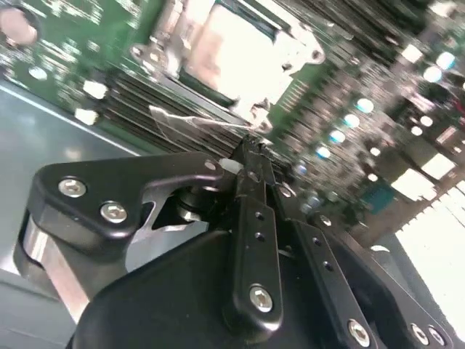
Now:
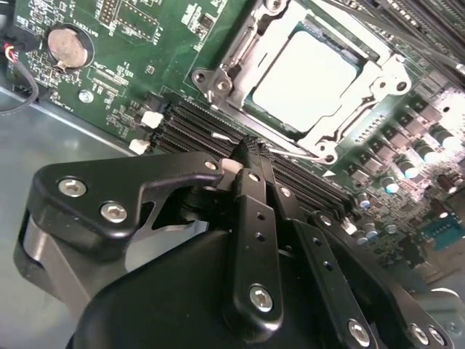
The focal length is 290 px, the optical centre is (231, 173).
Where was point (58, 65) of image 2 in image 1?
[8, 42]
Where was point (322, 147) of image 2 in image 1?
[255, 115]
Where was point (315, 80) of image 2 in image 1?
[236, 49]
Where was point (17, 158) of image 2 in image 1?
out of view
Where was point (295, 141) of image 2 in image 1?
[229, 110]
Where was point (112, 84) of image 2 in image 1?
[61, 61]
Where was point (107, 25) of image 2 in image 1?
[52, 5]
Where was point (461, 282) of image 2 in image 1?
[391, 239]
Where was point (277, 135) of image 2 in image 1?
[212, 104]
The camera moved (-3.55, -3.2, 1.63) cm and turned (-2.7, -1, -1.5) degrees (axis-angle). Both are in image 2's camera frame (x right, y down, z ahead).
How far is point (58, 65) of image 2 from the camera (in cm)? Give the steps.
Same point in image 1: (8, 42)
Lens distortion: small
Corrected for the turn = (8, 42) rotated by (2.7, 1, 1.5) degrees = (15, 21)
Parallax in y = 21 - 65 = -44 px
Pixels from centre = 21 - 173 = -152 px
Depth = (focal length * move down - pixels from centre * move ahead) / parallax = (290 * (-3.2) - (-152) * 1.63) / (-44) = (-928 - (-247.76)) / (-44) = -680.24 / (-44) = 15.5 cm
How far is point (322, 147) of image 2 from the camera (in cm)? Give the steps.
Same point in image 1: (255, 115)
Lens distortion: small
Corrected for the turn = (255, 115) rotated by (2.7, 1, 1.5) degrees = (262, 101)
Parallax in x = 262 - 322 = -60 px
Pixels from centre = 262 - 231 = 31 px
Depth = (focal length * move right - pixels from centre * move ahead) / parallax = (290 * (-3.55) - 31 * 1.63) / (-60) = (-1029.5 - 50.53) / (-60) = -1080.03 / (-60) = 18.0 cm
